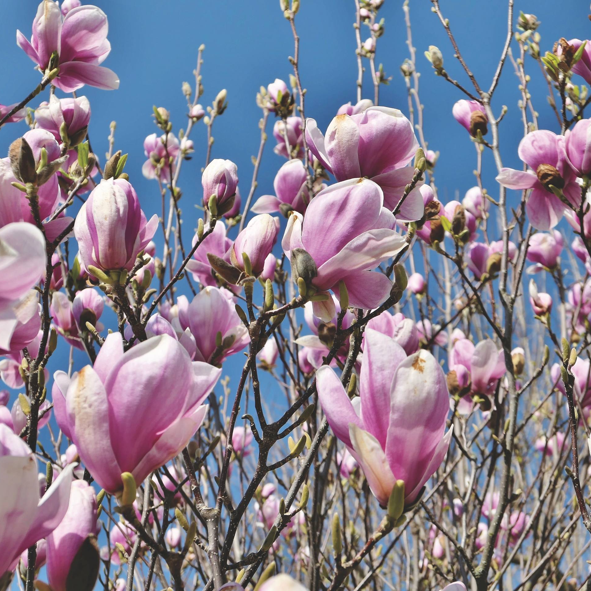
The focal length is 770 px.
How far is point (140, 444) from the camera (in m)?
0.389
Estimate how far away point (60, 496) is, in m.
0.364
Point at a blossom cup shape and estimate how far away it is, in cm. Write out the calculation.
Pixel: (390, 416)
Edges: (370, 331), (411, 503)
Span in the image = √((411 - 370)² + (503 - 331)²) = 177 px
Physical span ≈ 9.5 cm
Depth = focal length × physical span / span in the image = 770 × 9.5 / 177 = 41.3 cm
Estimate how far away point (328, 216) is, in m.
0.494
